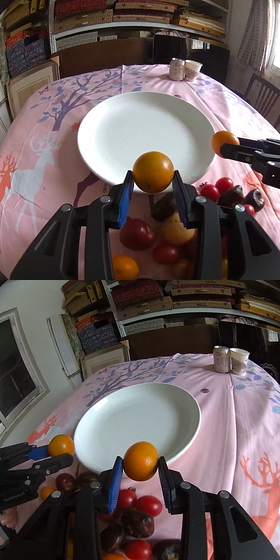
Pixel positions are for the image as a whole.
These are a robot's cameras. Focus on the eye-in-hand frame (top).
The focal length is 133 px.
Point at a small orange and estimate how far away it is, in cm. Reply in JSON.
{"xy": [153, 170], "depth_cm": 10.4}
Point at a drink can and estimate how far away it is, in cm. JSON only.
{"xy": [177, 69], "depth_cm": 46.9}
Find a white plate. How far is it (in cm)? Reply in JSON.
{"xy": [116, 129], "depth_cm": 26.2}
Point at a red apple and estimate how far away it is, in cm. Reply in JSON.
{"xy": [137, 234], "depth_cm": 11.3}
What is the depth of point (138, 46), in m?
0.970
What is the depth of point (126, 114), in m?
0.294
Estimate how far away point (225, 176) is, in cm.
20.7
